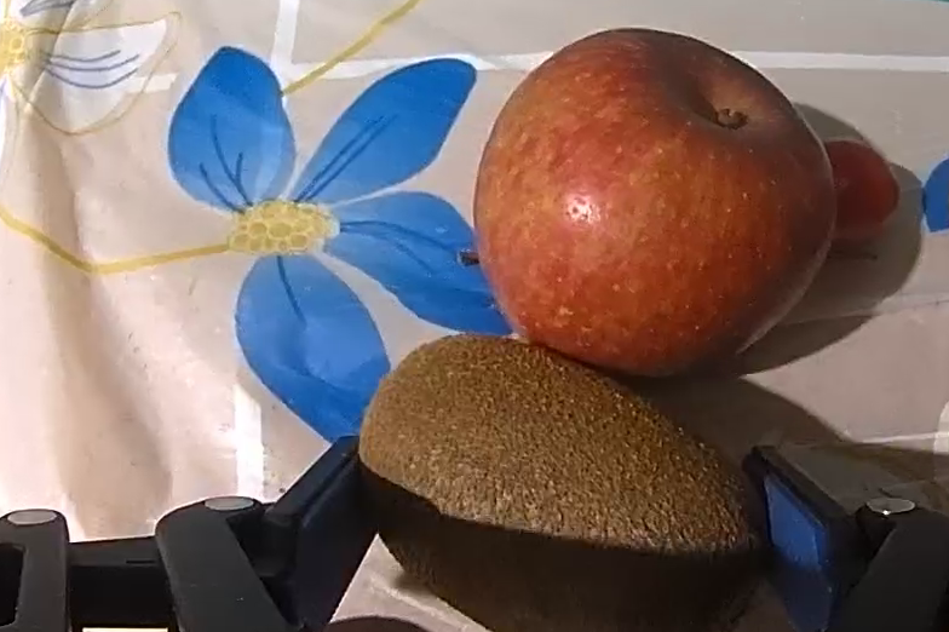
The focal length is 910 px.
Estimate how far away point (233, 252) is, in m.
0.192
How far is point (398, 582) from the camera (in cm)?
15.7
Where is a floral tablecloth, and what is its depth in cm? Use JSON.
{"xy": [46, 220], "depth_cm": 19.2}
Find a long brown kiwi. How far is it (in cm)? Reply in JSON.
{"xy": [554, 481], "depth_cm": 12.1}
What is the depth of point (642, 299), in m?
0.143
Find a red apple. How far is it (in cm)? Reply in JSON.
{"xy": [651, 202], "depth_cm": 14.0}
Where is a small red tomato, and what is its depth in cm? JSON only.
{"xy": [863, 190], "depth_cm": 19.0}
